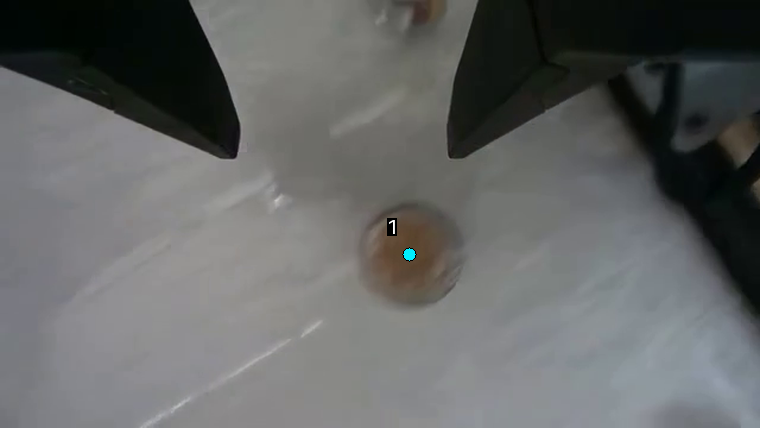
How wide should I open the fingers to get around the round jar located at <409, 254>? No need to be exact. 0.05 m
